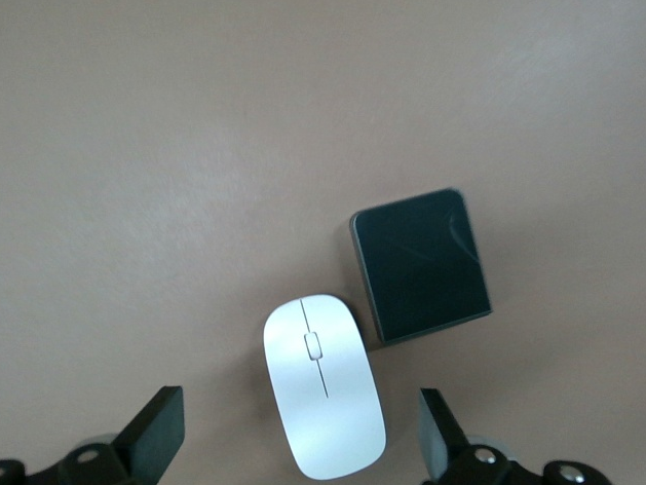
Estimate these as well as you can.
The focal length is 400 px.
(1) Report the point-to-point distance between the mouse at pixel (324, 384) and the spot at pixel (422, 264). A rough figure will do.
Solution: roughly 9 centimetres
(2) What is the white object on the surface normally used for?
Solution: It is used to move a pointer and click on things on a computer.
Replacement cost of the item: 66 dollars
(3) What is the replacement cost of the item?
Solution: The replacement cost is 66 dollars.
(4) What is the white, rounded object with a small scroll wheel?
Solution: A computer mouse
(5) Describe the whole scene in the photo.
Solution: A white computer mouse and a dark, flat, rectangular object with rounded corners lie close together on a plain beige-grey surface. Two black gripper fingers reach in from the bottom corners of the view.
